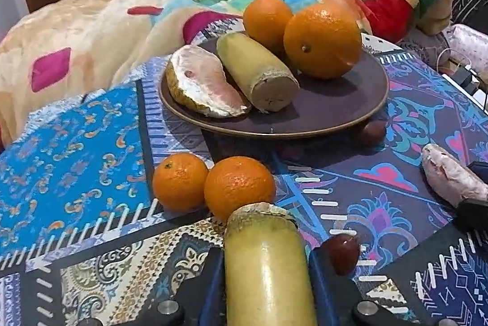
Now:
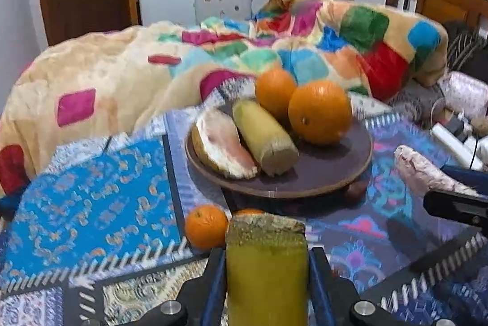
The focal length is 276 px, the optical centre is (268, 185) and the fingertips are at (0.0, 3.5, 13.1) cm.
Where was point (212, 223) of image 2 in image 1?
[186, 176]
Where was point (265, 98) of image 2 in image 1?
[256, 29]
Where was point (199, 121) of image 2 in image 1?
[174, 57]
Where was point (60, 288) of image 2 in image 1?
[18, 274]
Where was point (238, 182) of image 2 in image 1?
[222, 124]
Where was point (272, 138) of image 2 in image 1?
[264, 68]
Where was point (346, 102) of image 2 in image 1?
[355, 26]
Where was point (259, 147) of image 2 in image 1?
[248, 80]
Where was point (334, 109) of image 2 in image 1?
[341, 34]
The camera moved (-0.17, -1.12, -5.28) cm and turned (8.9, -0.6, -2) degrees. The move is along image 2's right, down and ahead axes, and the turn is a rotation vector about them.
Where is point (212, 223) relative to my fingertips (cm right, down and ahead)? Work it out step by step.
Same point in image 1: (186, 176)
Lens distortion: small
Without the rotation = (186, 176) rotated by (-8.9, 0.6, 2) degrees = (188, 216)
Parallax in x = 188 - 212 = -24 px
Pixels from centre = 188 - 268 = -80 px
Depth = (focal length * move right - pixels from centre * move ahead) / parallax = (276 * (-0.17) - (-80) * (-5.28)) / (-24) = (-46.92 - 422.4) / (-24) = -469.32 / (-24) = 19.6 cm
Right of the camera = (x - centre x) * depth / focal length = (212 - 268) * 19.6 / 276 = -4.0 cm
Down from the camera = (y - centre y) * depth / focal length = (223 - 185) * 19.6 / 276 = 2.7 cm
From the fingertips = (right, down, depth) - fingertips = (-4.0, 2.7, 19.6) - (0.0, 3.5, 13.1) = (-4.0, -0.8, 6.5) cm
Between the fingers? no
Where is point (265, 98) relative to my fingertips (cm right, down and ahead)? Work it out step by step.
Same point in image 1: (256, 29)
Lens distortion: too large to triangulate
Depth by eye ≈ 29.5 cm
Right of the camera ≈ -0.3 cm
Down from the camera ≈ -9.6 cm
From the fingertips = (right, down, depth) - fingertips = (-0.3, -9.6, 29.5) - (0.0, 3.5, 13.1) = (-0.3, -13.1, 16.4) cm
Between the fingers? no
